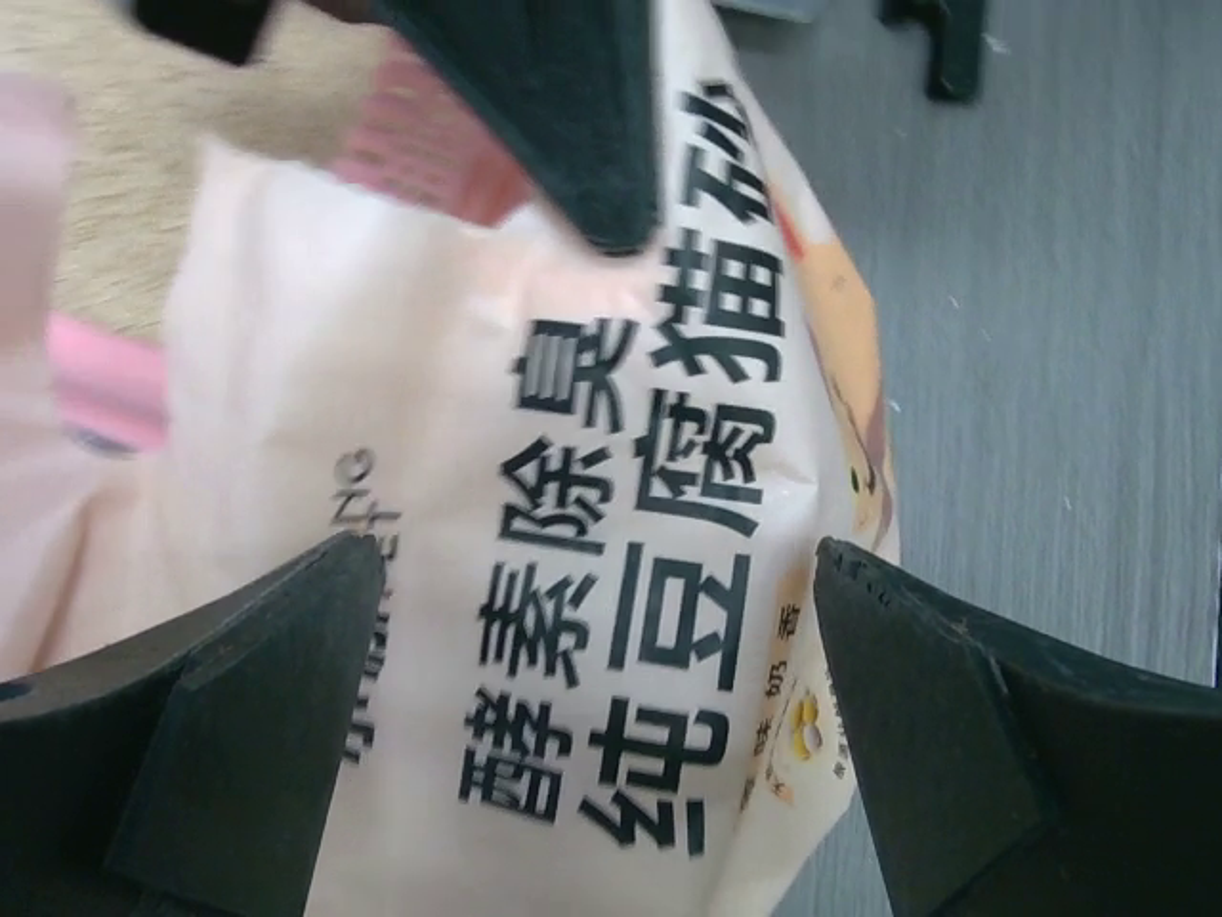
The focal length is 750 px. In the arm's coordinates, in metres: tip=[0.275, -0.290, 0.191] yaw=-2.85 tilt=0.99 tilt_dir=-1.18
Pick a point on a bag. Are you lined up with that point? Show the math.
Bag: at (600, 457)
Spot straight below the gripper: (595, 554)
Error right in the picture: about 0.002 m
Error up in the picture: about 0.019 m
Picture right, in the arm's axes = (cos(yaw), sin(yaw)) = (cos(-2.85), sin(-2.85)) = (-0.958, -0.287)
Picture up, in the arm's axes = (-sin(yaw), cos(yaw)) = (0.287, -0.958)
Move = error right * picture right + error up * picture up = 0.002 * (-0.958, -0.287) + 0.019 * (0.287, -0.958) = (0.004, -0.019) m
New position = tip + move = (0.275, -0.290) + (0.004, -0.019) = (0.279, -0.309) m
Length of the move = sqrt(0.004^2 + (-0.019)^2) = 0.019 m
Lined up (within 0.02 m)? 0.019 < 0.02, so yes
